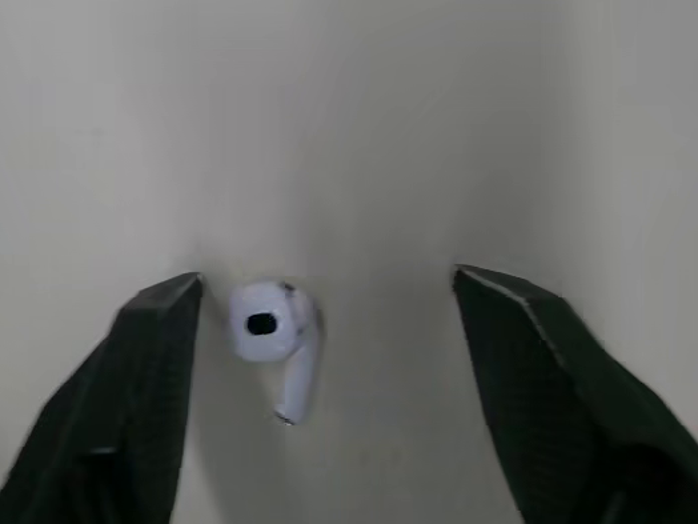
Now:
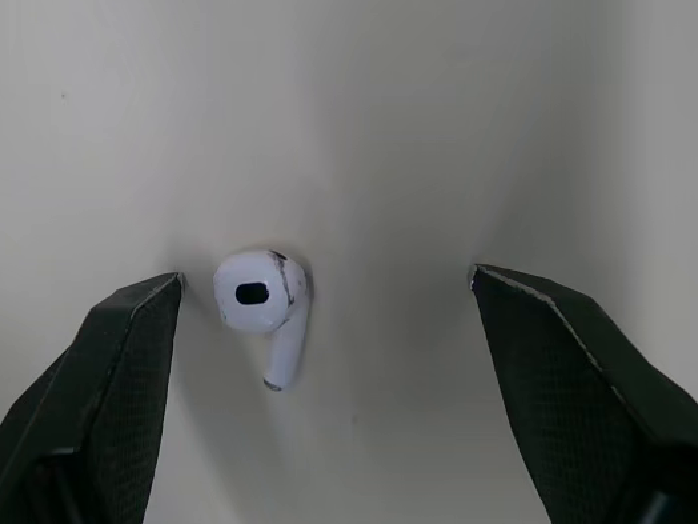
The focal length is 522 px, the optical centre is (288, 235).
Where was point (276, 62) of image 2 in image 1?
[316, 98]
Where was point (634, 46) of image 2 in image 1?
[639, 80]
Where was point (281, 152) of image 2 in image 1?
[321, 181]
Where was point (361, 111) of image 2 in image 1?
[395, 142]
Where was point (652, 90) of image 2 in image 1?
[659, 119]
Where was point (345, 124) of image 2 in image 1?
[380, 154]
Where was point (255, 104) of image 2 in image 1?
[296, 137]
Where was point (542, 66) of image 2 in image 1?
[558, 99]
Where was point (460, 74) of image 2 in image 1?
[484, 107]
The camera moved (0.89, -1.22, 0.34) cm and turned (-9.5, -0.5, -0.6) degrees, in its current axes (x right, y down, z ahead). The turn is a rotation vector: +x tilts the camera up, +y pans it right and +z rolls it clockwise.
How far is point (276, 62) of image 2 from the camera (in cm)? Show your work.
In image 1: (316, 98)
Lens distortion: small
Corrected for the turn = (316, 98) rotated by (9.5, 0.5, 0.6) degrees = (324, 1)
Parallax in y = 1 - 62 = -61 px
Pixels from centre = 1 - 235 = -234 px
Depth = (focal length * move down - pixels from centre * move ahead) / parallax = (522 * (-1.22) - (-234) * 0.34) / (-61) = (-636.84 - (-79.56)) / (-61) = -557.28 / (-61) = 9.1 cm
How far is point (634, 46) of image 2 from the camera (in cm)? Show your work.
In image 1: (639, 80)
Lens distortion: small
Corrected for the turn = (639, 80) rotated by (9.5, 0.5, 0.6) degrees = (672, -17)
Parallax in y = -17 - 46 = -63 px
Pixels from centre = -17 - 235 = -252 px
Depth = (focal length * move down - pixels from centre * move ahead) / parallax = (522 * (-1.22) - (-252) * 0.34) / (-63) = (-636.84 - (-85.68)) / (-63) = -551.16 / (-63) = 8.7 cm
